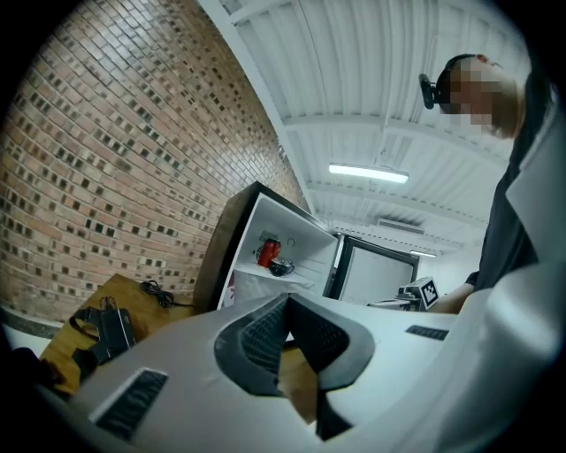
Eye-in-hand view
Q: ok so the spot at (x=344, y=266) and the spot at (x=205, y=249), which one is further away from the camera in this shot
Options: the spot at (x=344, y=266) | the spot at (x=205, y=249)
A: the spot at (x=205, y=249)
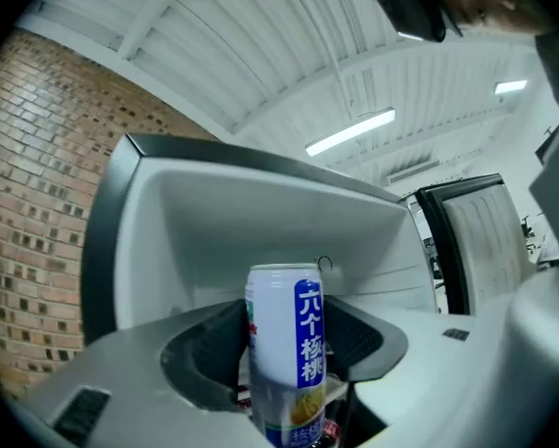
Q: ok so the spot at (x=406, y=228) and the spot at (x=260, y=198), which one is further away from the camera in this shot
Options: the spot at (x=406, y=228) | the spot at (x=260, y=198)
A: the spot at (x=406, y=228)
